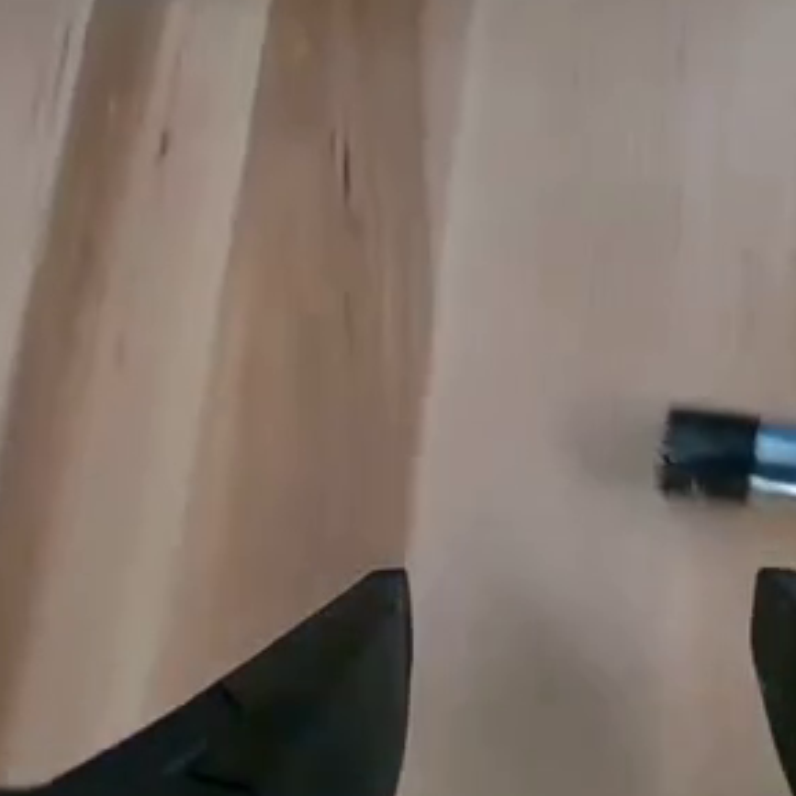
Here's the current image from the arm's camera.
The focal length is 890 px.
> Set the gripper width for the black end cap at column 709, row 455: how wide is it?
1.4 cm.
